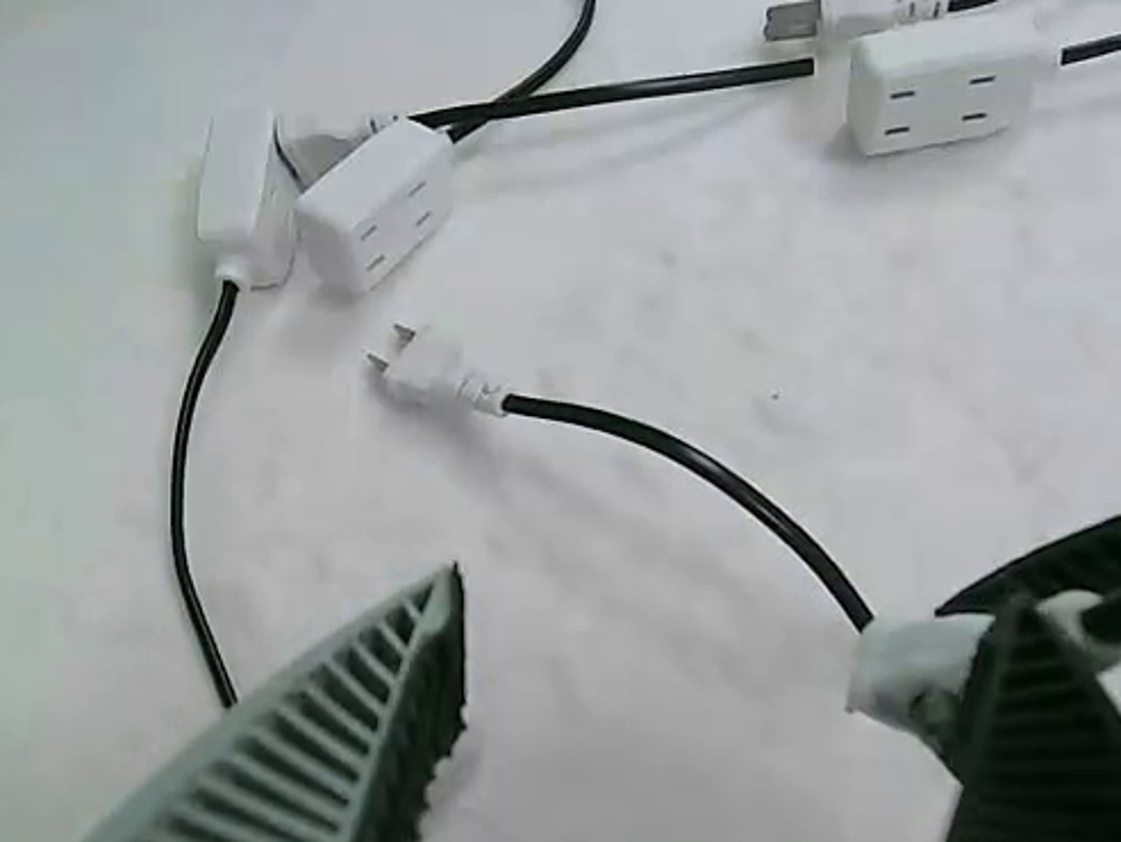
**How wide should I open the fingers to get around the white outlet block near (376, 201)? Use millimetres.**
about 32 millimetres

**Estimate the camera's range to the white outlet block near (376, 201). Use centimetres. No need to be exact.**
about 29 centimetres

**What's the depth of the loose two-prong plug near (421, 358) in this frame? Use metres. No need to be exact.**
about 0.29 metres

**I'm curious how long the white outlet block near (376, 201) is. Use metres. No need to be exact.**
about 0.05 metres

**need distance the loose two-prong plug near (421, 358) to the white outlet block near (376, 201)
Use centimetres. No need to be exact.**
about 5 centimetres

